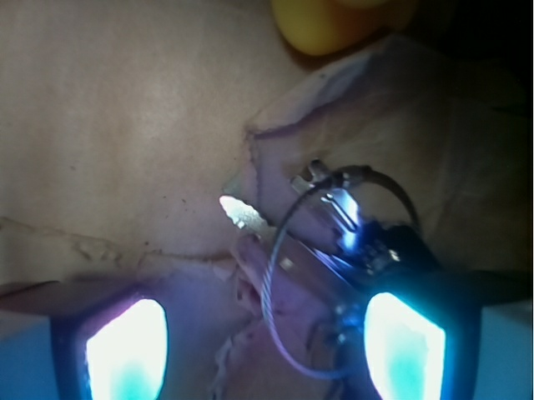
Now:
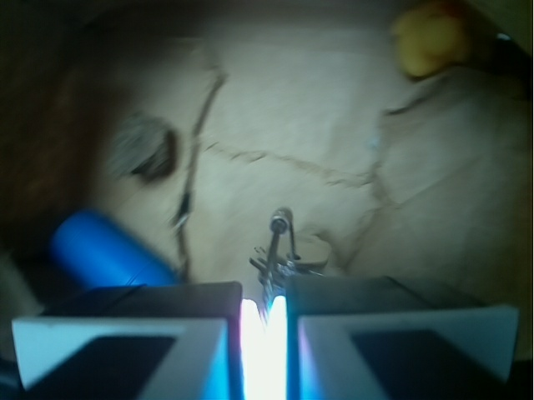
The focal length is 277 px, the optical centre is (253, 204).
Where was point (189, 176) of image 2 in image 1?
out of view
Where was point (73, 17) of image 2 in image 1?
out of view
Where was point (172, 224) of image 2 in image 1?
out of view
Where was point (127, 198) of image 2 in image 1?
out of view
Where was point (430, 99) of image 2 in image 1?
[343, 106]
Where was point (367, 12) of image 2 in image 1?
out of view
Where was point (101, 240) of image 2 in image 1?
out of view
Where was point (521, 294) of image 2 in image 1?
out of view
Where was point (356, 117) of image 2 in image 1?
[195, 145]
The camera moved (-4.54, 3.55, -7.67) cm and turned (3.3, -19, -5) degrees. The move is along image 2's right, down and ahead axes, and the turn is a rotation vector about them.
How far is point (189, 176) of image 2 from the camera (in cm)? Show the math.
In image 1: out of view, so can't triangulate
Depth: about 16.5 cm
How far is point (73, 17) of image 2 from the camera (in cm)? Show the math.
In image 1: out of view, so can't triangulate
Depth: about 14.8 cm
